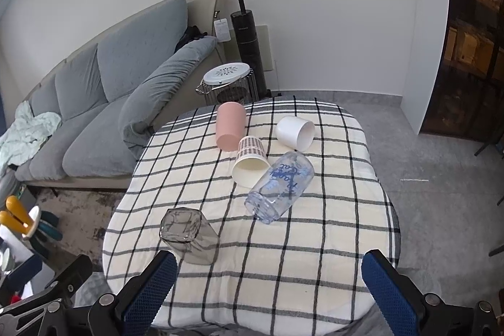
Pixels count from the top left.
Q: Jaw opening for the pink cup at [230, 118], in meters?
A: I'd estimate 0.065 m.
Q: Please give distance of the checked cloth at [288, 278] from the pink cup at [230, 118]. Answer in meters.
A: Around 0.351 m, point to point.
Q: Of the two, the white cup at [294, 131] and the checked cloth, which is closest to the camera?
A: The checked cloth.
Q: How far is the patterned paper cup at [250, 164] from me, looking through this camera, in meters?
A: Close to 0.393 m.
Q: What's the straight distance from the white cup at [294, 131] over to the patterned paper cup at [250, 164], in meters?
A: Best guess: 0.112 m.
